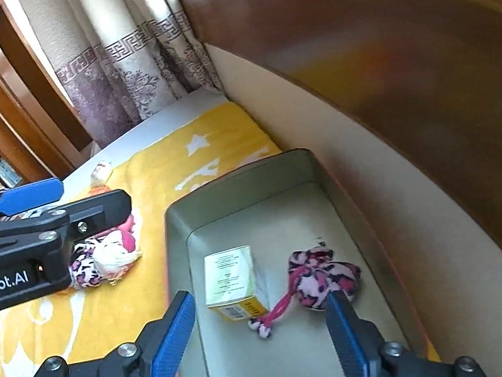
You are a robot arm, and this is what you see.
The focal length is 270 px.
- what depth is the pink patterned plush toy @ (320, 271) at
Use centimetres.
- about 20.6 cm
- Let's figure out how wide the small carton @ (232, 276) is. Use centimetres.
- about 4.5 cm
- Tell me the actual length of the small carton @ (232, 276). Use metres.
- about 0.065 m
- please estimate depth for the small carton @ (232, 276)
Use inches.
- about 8.9 in
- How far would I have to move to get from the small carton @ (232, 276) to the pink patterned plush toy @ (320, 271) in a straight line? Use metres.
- about 0.074 m
